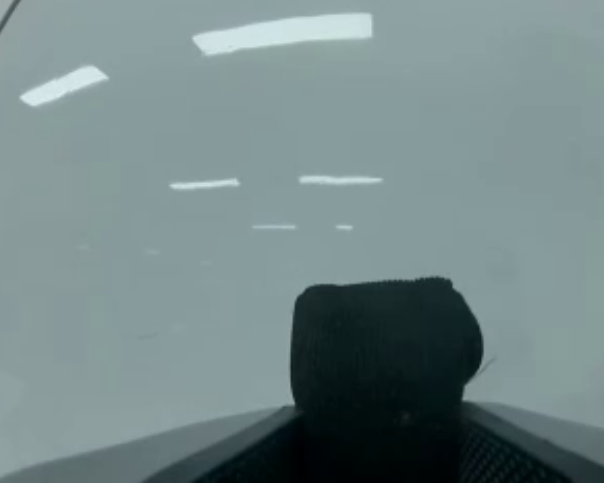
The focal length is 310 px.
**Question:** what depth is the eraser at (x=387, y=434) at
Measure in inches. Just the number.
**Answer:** 3.2

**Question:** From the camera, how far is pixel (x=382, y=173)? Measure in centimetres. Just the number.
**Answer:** 27.3

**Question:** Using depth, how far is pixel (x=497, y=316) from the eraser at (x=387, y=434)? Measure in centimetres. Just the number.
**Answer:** 19.8

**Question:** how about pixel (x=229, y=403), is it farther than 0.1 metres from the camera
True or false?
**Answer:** True.

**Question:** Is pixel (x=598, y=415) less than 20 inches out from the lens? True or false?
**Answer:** True.

